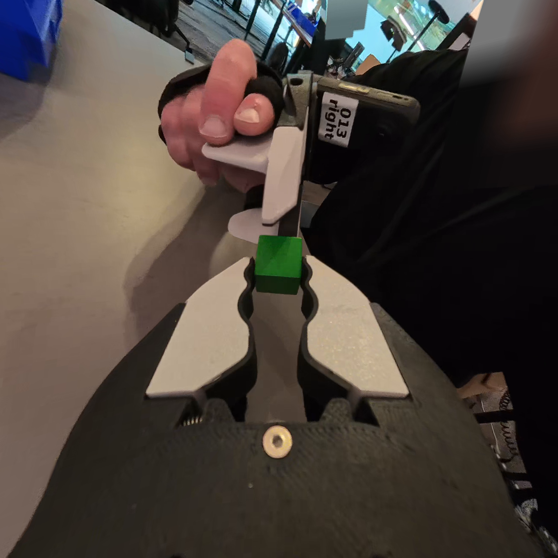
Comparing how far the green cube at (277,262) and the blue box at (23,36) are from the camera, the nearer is the green cube.
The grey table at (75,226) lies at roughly twenty-one centimetres from the camera.
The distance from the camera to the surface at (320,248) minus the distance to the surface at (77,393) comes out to twenty-four centimetres.
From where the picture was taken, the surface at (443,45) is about seventy-eight centimetres away.
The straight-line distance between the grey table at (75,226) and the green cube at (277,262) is twenty centimetres.
